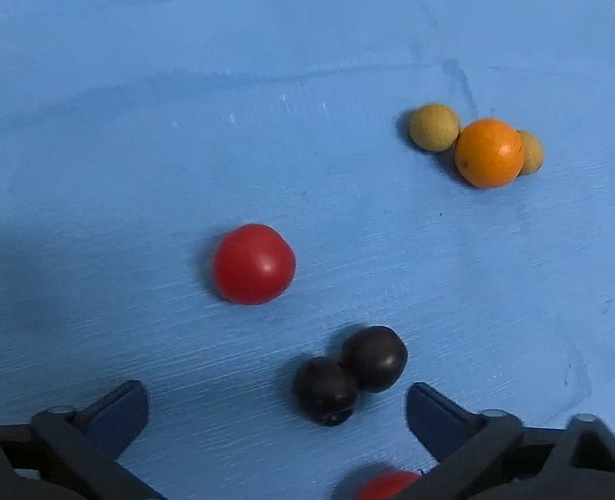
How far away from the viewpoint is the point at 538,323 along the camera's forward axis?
0.198m

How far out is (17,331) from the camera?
144mm

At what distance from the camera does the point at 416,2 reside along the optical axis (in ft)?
0.832

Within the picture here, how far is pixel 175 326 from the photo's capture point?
0.524 feet

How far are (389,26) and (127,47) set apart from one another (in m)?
0.155

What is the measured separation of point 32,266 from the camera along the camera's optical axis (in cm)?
15.3

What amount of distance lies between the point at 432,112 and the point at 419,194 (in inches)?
1.73

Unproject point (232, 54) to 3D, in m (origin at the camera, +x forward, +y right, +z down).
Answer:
(0.204, -0.038, -0.103)

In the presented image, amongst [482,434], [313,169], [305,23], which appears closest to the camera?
[482,434]

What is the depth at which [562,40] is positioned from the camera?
29.4 cm

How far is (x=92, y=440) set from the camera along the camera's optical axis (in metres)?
0.095

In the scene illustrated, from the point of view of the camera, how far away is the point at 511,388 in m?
0.183

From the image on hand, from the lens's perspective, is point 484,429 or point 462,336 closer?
point 484,429

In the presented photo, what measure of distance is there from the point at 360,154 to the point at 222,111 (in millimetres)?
69

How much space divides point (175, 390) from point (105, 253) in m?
0.063

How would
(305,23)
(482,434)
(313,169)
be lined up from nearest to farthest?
1. (482,434)
2. (313,169)
3. (305,23)

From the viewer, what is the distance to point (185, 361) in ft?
0.514

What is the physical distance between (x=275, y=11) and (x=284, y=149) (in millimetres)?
97

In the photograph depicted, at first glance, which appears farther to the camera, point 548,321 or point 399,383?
point 548,321

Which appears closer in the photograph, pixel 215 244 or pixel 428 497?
pixel 428 497

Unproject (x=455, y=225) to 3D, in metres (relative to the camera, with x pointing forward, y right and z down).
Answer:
(0.203, 0.074, -0.013)

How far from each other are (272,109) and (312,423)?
14.4 centimetres

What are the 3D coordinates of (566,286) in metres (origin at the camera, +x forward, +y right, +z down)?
(0.210, 0.148, 0.018)
